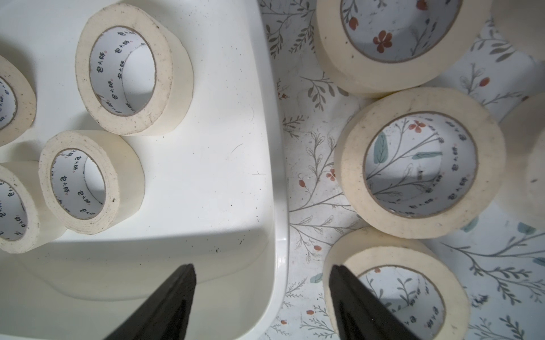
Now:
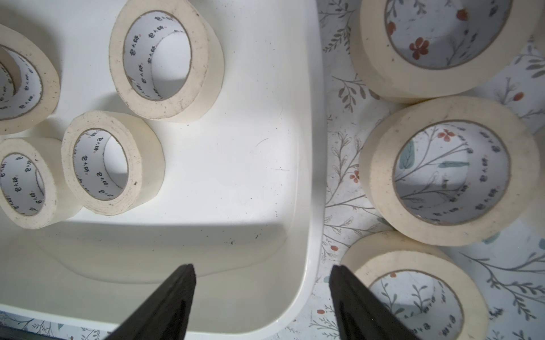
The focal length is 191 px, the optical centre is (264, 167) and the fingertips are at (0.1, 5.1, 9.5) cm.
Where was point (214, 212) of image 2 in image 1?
[197, 222]
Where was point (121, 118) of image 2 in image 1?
[95, 136]
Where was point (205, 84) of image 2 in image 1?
[171, 95]
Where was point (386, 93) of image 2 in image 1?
[352, 89]
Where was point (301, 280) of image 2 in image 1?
[274, 280]
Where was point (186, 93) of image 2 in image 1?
[154, 106]
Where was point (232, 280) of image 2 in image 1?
[216, 288]
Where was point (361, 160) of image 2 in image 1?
[335, 158]
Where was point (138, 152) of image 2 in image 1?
[113, 169]
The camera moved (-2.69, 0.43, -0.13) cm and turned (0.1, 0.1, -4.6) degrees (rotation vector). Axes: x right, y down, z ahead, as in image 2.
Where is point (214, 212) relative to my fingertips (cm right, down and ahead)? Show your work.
Match in image 1: (197, 222)
Lens distortion: small
With the camera's turn undone = (197, 222) rotated by (-0.1, -0.1, 4.6) degrees = (192, 217)
Disparity in x = 192 - 214 = -22 px
Pixels from centre = 192 - 264 = -72 px
Depth = (focal length * move right - pixels from centre * move ahead) / disparity = (191 * (-2.69) - (-72) * (-0.13)) / (-22) = (-513.79 - 9.36) / (-22) = -523.15 / (-22) = 23.8 cm
Right of the camera ~ -6.2 cm
Down from the camera ~ 5.3 cm
Offset = (right, down, depth) - fingertips = (-6.2, 5.3, 23.8) - (0.1, 5.1, 9.5) = (-6.3, 0.2, 14.3) cm
Between the fingers? no
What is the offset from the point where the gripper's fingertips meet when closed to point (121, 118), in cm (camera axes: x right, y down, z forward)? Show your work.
Match in image 1: (95, 136)
Lens distortion: small
With the camera's turn undone = (95, 136) rotated by (-0.1, -0.1, 4.6) degrees = (97, 123)
Disparity in x = 97 - 121 = -24 px
Pixels from centre = 97 - 264 = -167 px
Depth = (focal length * move right - pixels from centre * move ahead) / disparity = (191 * (-2.69) - (-167) * (-0.13)) / (-24) = (-513.79 - 21.71) / (-24) = -535.5 / (-24) = 22.3 cm
Right of the camera ~ -16.7 cm
Down from the camera ~ -5.3 cm
Offset = (right, down, depth) - fingertips = (-16.7, -5.3, 22.3) - (0.1, 5.1, 9.5) = (-16.8, -10.4, 12.8) cm
Between the fingers? no
